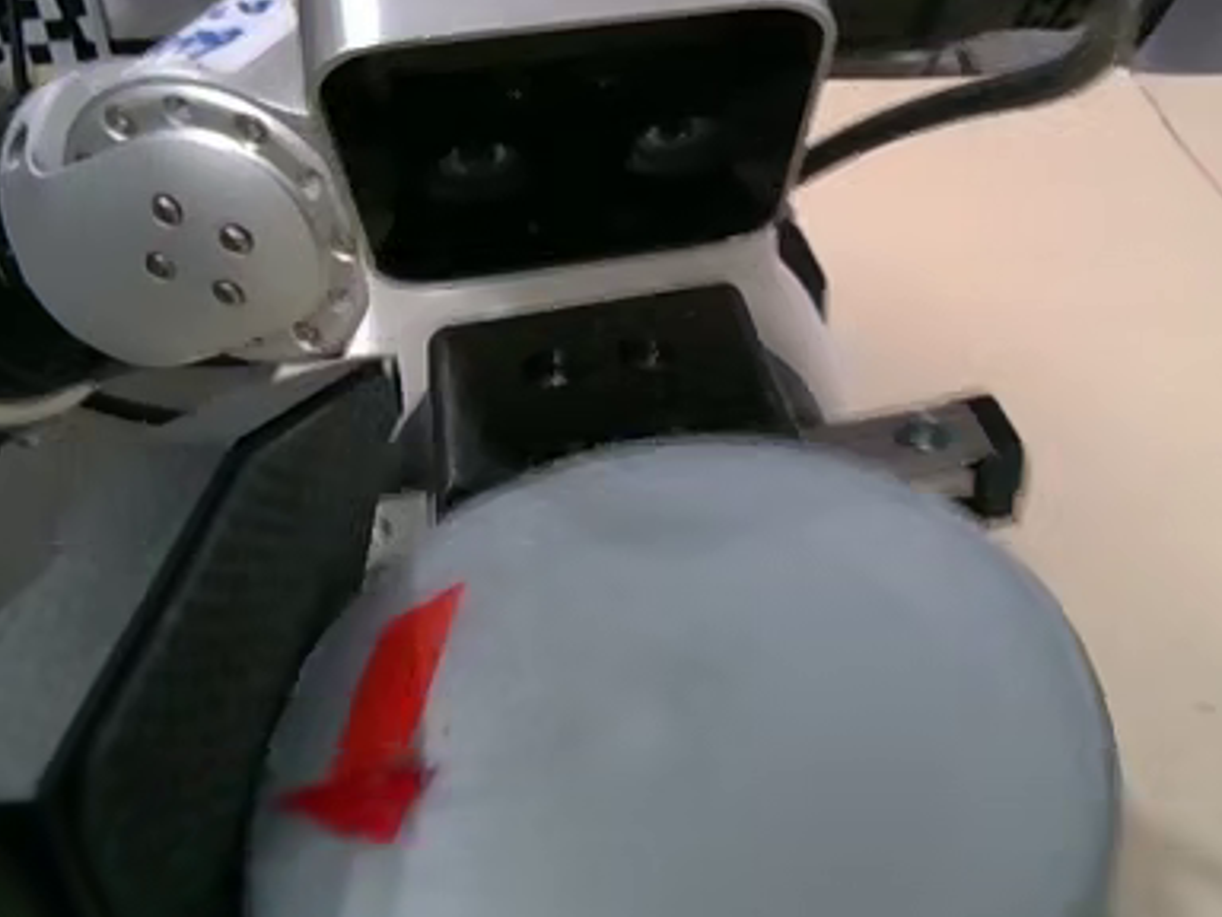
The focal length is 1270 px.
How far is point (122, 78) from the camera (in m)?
0.21
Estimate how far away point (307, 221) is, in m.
0.21
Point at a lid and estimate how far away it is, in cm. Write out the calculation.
Position in the image: (698, 749)
Opposite edges: (272, 746), (1115, 746)
Apparent span = 1115 - 272 = 843 px
True span ~ 5.0 cm
Depth = focal length * true span / apparent span = 1270 * 5.0 / 843 = 7.5 cm
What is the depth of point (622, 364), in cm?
12.7
